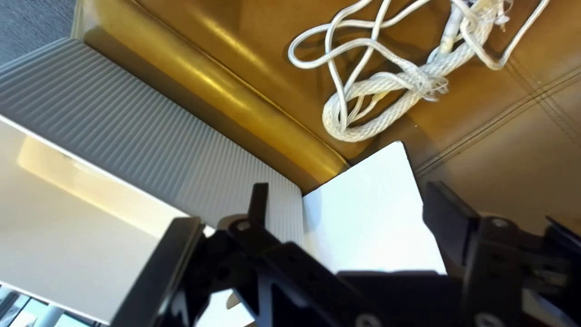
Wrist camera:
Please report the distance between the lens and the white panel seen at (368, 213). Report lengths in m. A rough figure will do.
0.39 meters
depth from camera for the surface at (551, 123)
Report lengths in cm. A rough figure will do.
36 centimeters
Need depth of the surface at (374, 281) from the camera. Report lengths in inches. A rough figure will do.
4 inches
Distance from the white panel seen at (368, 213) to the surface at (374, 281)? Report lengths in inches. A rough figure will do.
12 inches
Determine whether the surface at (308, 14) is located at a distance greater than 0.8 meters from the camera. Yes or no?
no
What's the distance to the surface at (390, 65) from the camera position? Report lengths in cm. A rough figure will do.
38 centimeters
